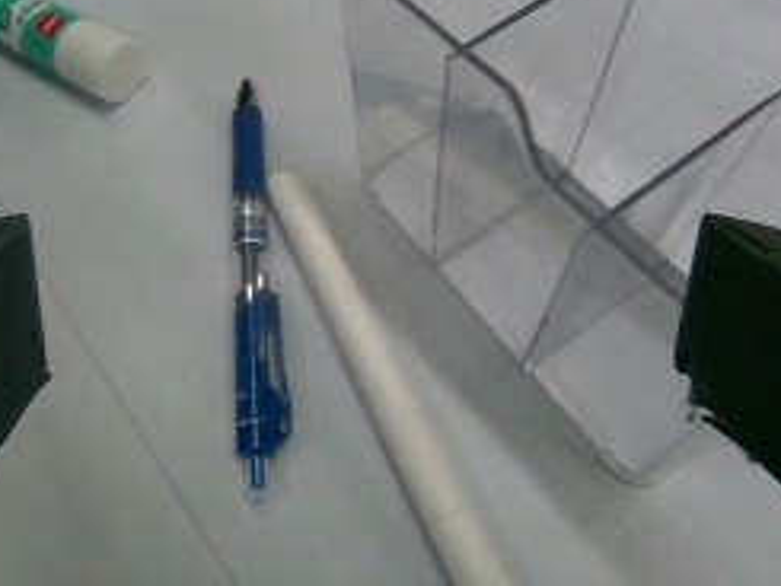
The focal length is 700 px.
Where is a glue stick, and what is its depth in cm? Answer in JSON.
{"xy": [68, 42], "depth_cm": 26.4}
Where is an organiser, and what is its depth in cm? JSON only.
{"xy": [613, 84], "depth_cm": 19.2}
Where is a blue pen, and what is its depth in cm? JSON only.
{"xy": [259, 383], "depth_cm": 19.8}
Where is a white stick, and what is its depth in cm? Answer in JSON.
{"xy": [425, 460], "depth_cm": 18.2}
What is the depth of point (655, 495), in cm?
18.0
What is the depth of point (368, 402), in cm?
19.7
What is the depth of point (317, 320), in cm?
21.7
